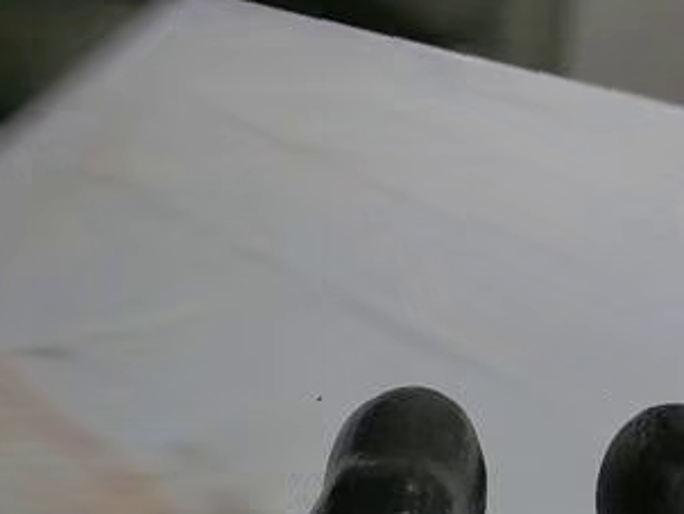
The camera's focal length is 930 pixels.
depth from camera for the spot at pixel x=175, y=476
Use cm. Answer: 20.2 cm
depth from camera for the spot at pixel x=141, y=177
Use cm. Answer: 37.6 cm
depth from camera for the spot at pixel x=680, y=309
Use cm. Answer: 35.1 cm
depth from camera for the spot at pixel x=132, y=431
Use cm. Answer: 21.5 cm
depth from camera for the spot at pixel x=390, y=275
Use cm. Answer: 32.9 cm
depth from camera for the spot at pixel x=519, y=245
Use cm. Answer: 38.5 cm
